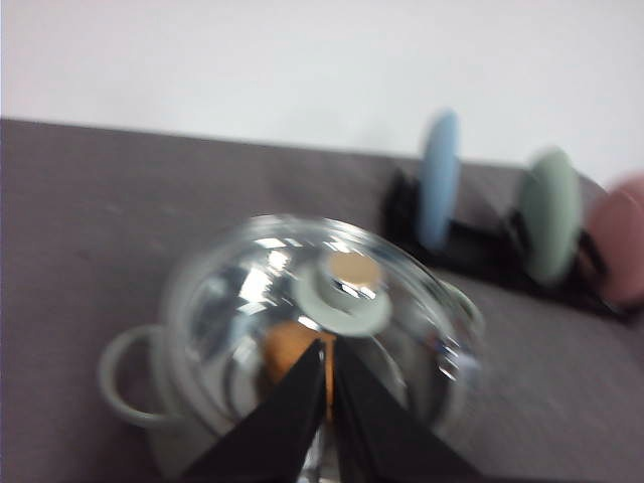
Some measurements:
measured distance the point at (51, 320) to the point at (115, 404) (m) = 0.22
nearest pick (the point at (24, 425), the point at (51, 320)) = point at (24, 425)
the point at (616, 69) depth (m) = 0.97
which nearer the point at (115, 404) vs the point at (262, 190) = point at (115, 404)
